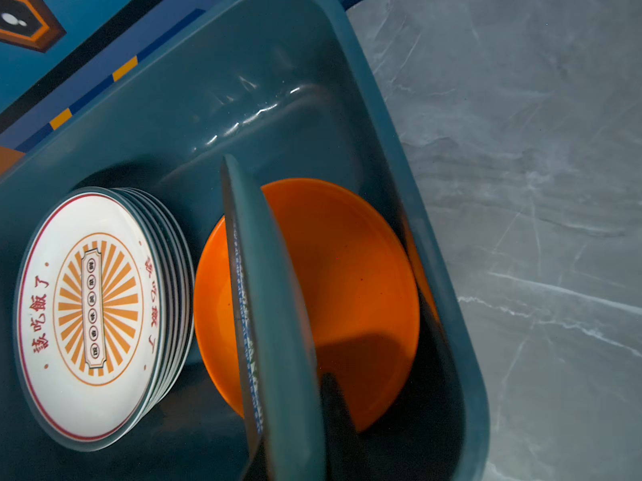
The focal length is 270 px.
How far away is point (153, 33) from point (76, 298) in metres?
0.206

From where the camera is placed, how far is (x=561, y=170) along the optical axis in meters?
0.156

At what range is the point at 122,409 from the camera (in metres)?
0.186

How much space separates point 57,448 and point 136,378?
12.8 cm

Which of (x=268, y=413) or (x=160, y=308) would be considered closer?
(x=268, y=413)

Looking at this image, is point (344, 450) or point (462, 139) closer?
point (344, 450)

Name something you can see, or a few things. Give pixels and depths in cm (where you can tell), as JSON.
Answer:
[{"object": "teal floral plate", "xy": [273, 312]}, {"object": "orange plate", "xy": [349, 292], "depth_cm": 16.2}, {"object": "plastic bin", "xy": [224, 103], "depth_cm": 19.1}, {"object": "orange sunburst", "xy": [94, 307], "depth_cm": 21.0}]

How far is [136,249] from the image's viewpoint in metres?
0.194

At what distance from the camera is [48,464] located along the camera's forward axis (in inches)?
8.52

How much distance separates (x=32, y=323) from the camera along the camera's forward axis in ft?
0.745

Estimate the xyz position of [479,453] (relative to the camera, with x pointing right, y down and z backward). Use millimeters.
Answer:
(55, 69, -98)

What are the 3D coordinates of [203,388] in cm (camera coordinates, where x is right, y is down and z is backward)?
(-9.4, 11.0, -21.4)

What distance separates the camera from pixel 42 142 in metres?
0.188

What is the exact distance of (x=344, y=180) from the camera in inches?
7.40

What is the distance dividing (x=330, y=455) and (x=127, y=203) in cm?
20.2

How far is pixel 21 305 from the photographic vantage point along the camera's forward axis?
22.7 centimetres

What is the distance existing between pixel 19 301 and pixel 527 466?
1.280 ft

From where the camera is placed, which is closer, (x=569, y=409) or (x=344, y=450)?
(x=344, y=450)
